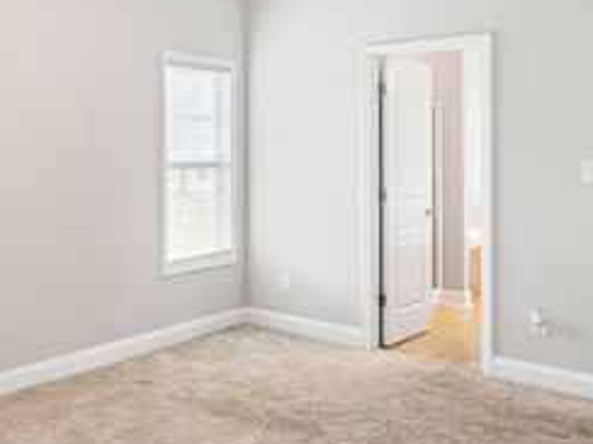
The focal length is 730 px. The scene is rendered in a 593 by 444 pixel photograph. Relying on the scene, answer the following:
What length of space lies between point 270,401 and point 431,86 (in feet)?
11.2

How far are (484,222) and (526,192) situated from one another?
0.96ft

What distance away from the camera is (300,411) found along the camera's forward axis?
4.21 metres

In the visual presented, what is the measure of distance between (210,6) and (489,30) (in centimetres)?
191

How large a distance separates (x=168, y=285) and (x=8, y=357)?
1407mm

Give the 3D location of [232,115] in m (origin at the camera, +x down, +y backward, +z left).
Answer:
(-0.83, -5.69, 0.51)

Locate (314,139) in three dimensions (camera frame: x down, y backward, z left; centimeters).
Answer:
(-61, -553, -10)

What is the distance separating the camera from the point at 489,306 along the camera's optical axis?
498 cm

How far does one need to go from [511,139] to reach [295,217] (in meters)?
1.60

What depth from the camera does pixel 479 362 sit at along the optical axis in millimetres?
5343

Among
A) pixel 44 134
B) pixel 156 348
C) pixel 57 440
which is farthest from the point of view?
pixel 156 348

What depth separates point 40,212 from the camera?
416 cm

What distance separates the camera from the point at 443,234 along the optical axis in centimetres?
722

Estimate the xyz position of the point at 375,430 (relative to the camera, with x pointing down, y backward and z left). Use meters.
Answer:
(1.03, -4.02, -0.35)

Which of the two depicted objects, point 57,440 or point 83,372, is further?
point 83,372

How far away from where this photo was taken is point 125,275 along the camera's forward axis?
482 centimetres

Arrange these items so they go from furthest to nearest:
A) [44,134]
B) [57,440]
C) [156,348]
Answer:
[156,348], [44,134], [57,440]

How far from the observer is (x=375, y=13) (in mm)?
5193

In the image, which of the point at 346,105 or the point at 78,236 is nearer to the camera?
the point at 78,236

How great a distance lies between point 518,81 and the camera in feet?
15.7

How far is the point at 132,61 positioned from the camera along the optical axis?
4736 millimetres

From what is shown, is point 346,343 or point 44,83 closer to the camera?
point 44,83

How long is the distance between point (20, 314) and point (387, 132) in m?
2.85
